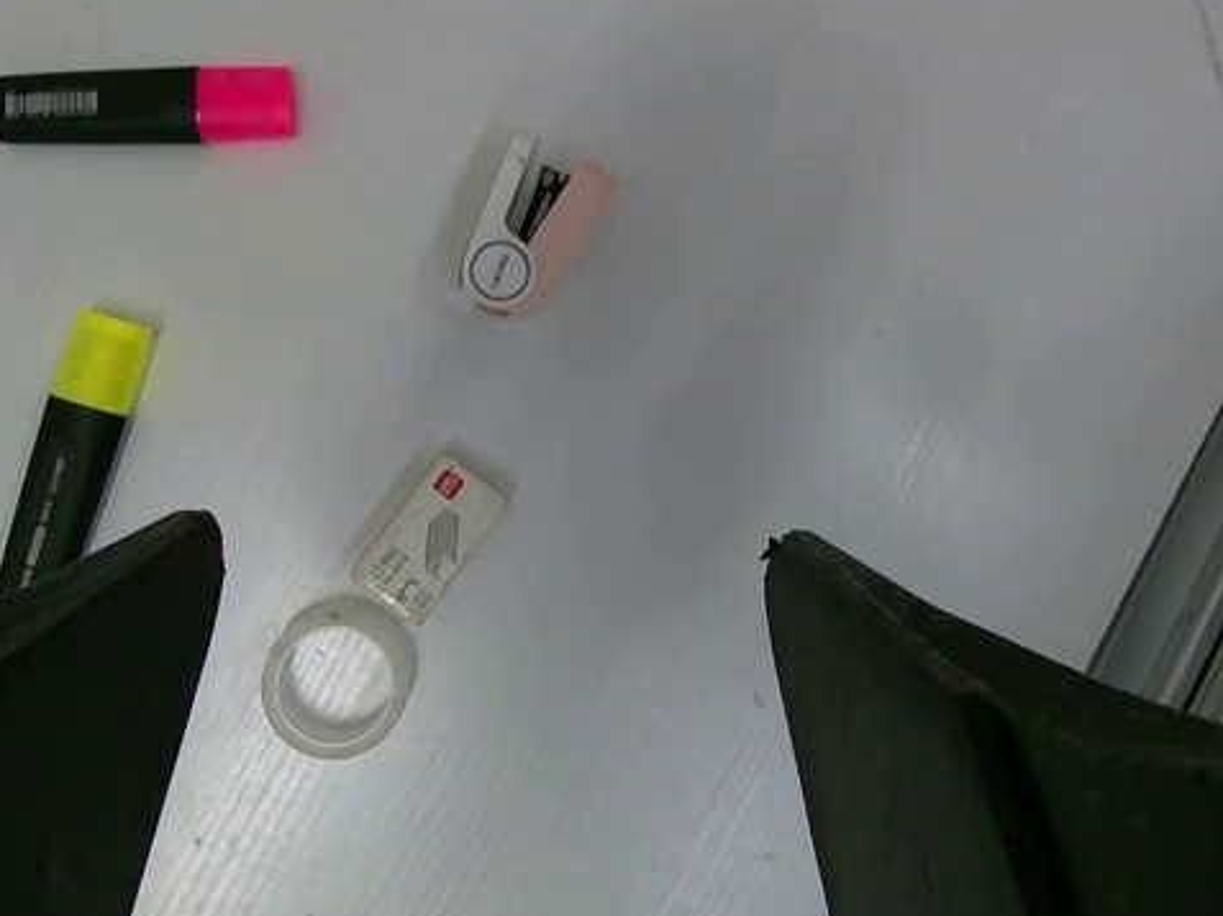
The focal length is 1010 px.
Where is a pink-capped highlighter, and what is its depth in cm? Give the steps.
Location: (206, 106)
Endpoints: (143, 70), (143, 142)
Size in the image = 142 - 70 = 72 px
Real size ≈ 2.5 cm
Distance from the camera = focal length · real size / size in the image = 1010 · 2.5 / 72 = 35.1 cm
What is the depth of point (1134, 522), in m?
0.392
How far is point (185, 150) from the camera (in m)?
0.366
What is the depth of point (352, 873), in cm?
35.9
